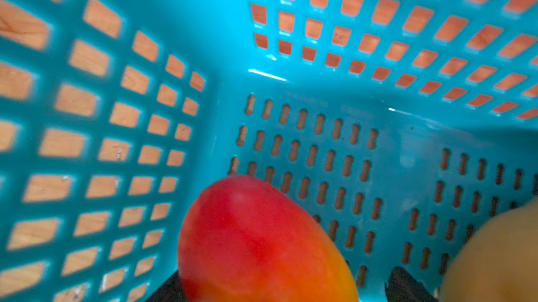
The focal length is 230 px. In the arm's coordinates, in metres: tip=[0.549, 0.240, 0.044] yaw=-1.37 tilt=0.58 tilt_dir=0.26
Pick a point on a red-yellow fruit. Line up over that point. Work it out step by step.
Red-yellow fruit: at (271, 291)
Where the gripper would land: (287, 279)
Error right in the picture ≈ -0.004 m
Error up in the picture ≈ 0.004 m
Picture right, in the arm's axes = (cos(yaw), sin(yaw)) = (cos(-1.37), sin(-1.37)) = (0.199, -0.980)
Picture up, in the arm's axes = (-sin(yaw), cos(yaw)) = (0.980, 0.199)
Move = error right · picture right + error up · picture up = -0.004 · (0.199, -0.980) + 0.004 · (0.980, 0.199) = (0.003, 0.005) m
Target = tip + move = (0.549, 0.240) + (0.003, 0.005) = (0.552, 0.245) m
Length of the move = √(0.003² + 0.005²) = 0.006 m
Lined up to begin with (within 0.02 m)? 0.006 < 0.02, so yes
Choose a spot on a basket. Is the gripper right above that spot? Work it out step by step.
Basket: at (412, 83)
Where the gripper would land: (287, 279)
Error right in the picture ≈ 0.053 m
Error up in the picture ≈ 0.076 m
Picture right, in the arm's axes = (cos(yaw), sin(yaw)) = (cos(-1.37), sin(-1.37)) = (0.199, -0.980)
Picture up, in the arm's axes = (-sin(yaw), cos(yaw)) = (0.980, 0.199)
Move = error right · picture right + error up · picture up = 0.053 · (0.199, -0.980) + 0.076 · (0.980, 0.199) = (0.085, -0.037) m
Target = tip + move = (0.549, 0.240) + (0.085, -0.037) = (0.634, 0.203) m
Length of the move = √(0.085² + (-0.037)²) = 0.093 m
Lined up (within 0.02 m)? 0.093 ≥ 0.02, so no
